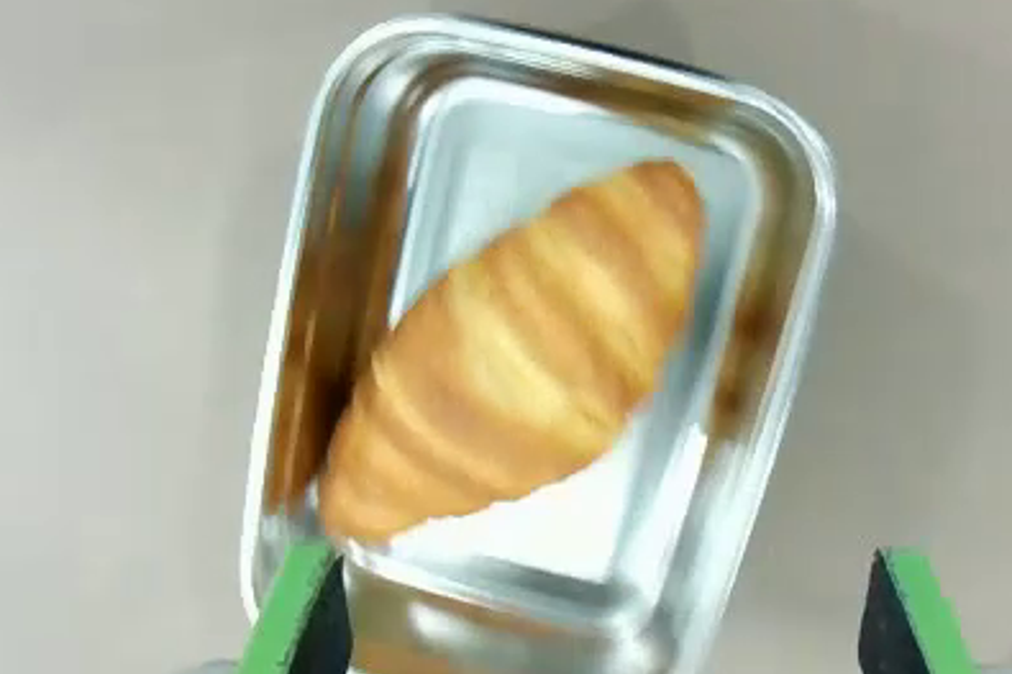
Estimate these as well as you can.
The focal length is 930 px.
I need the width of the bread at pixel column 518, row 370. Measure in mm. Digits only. 62
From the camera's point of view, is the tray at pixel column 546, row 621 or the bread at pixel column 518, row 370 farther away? tray
